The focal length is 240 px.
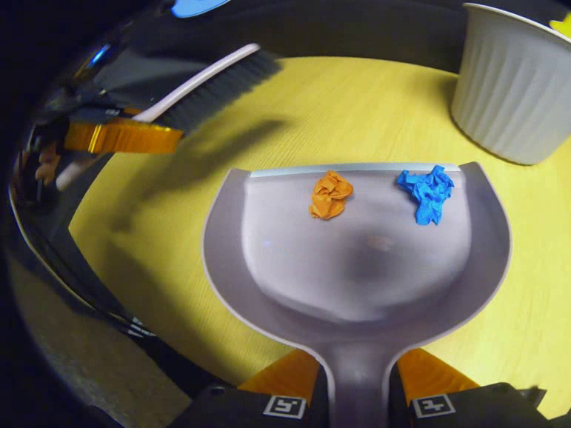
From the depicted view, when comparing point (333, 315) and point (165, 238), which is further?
point (165, 238)

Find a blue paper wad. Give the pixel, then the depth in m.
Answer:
[427, 192], 0.153 m

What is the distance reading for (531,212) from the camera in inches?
5.67

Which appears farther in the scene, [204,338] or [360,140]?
[360,140]

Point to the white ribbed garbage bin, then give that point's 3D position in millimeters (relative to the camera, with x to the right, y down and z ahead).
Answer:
(526,89), at (207, -152, 106)

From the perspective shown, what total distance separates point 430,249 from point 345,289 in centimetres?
7.2

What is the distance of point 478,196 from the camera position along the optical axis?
138 millimetres

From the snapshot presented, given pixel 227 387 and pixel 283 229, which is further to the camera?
pixel 283 229

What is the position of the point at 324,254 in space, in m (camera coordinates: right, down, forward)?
(0.028, 0.034, 0.173)

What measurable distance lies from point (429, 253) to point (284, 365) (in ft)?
0.427

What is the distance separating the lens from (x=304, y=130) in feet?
0.953

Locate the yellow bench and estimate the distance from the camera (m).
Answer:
(548, 275), 0.106 m

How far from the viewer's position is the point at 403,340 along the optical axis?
98 millimetres

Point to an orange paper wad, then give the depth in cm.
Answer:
(330, 195), 18.0 cm

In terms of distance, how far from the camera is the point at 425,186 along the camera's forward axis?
0.153m

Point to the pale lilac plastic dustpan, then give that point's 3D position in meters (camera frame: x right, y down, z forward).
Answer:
[355, 259], at (0.050, 0.038, 0.164)

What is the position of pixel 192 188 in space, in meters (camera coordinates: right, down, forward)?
(-0.123, -0.039, 0.292)

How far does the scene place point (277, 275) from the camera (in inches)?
6.94

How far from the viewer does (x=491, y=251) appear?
110mm

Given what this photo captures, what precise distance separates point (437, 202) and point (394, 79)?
0.327 m

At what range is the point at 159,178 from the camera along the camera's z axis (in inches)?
13.32

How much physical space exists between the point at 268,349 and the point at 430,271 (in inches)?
5.77
